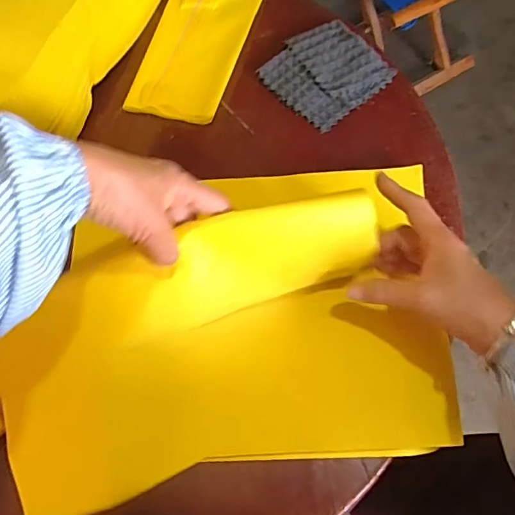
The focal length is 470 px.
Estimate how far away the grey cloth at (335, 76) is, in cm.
54.9
